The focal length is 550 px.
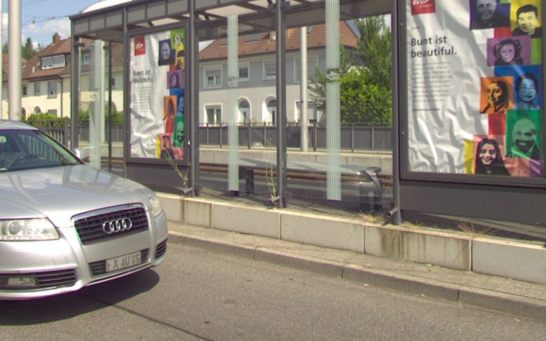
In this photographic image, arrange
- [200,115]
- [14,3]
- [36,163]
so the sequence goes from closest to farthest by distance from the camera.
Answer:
[36,163] → [200,115] → [14,3]

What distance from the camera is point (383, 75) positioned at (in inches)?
1119

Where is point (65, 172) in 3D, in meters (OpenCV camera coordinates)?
(-1.92, 0.02, 4.94)

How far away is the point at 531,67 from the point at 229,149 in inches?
132

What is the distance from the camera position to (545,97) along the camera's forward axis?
4.58m

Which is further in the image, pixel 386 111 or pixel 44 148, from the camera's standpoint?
pixel 386 111

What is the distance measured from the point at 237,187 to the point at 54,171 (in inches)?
128

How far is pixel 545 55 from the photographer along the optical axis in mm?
4550

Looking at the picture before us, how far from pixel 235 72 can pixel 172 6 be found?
1401mm

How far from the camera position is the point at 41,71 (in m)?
55.8

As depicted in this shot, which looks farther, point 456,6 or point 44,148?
point 44,148

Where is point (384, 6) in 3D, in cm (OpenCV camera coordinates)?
(146, -210, 718)

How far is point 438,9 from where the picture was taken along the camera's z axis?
198 inches

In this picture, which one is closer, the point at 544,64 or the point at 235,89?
the point at 544,64

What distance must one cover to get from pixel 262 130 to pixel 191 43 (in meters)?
13.2

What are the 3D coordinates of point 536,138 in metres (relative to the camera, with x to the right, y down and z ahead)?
(2.13, -0.26, 4.66)

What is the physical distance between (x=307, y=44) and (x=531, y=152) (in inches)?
1281

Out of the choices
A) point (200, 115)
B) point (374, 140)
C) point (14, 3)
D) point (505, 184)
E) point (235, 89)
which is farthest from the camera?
point (374, 140)

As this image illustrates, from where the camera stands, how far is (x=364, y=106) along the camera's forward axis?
2863cm

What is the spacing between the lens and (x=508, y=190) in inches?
188

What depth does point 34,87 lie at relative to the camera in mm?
55730

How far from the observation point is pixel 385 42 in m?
27.5

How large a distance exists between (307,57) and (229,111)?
3049 cm
